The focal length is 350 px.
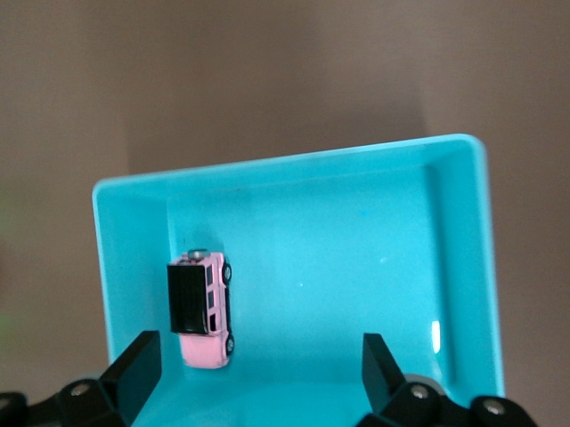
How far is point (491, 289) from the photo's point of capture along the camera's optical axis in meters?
0.24

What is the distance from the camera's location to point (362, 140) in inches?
13.58

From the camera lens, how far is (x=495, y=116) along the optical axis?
31.8 cm

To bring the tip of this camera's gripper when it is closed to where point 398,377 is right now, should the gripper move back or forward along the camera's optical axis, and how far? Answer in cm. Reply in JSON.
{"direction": "back", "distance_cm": 4.9}

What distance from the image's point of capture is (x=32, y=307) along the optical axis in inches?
17.36

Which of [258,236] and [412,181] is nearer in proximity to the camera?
[412,181]

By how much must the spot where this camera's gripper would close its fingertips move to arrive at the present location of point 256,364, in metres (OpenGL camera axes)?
(-0.022, -0.104, -0.211)

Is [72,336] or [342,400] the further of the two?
[72,336]

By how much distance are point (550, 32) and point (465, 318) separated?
0.27 meters

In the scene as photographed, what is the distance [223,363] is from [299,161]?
0.23 metres

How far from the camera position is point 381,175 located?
1.117 ft

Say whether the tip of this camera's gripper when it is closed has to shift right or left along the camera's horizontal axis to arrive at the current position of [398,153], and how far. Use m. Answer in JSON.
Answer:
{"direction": "right", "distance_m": 0.101}

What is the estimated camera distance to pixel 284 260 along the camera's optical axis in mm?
365

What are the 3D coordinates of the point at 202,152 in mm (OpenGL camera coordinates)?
(-94, 69, -383)

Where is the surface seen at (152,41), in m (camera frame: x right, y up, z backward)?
(-0.154, 0.199, -0.391)

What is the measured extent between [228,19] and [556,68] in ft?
1.06

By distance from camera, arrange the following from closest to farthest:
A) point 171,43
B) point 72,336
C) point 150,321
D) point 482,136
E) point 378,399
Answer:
point 378,399, point 482,136, point 150,321, point 171,43, point 72,336

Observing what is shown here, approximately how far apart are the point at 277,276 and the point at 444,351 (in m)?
0.18

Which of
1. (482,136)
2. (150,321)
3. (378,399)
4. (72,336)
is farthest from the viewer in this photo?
(72,336)

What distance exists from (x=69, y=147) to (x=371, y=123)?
1.182 ft

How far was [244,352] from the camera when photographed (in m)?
0.38

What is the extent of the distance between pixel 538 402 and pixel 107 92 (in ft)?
1.83

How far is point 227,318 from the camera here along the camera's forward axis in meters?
0.37

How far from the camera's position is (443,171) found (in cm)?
31.7

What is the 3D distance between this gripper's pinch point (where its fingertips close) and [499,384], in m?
0.19

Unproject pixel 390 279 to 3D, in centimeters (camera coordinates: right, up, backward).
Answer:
(10.3, -6.5, -34.2)
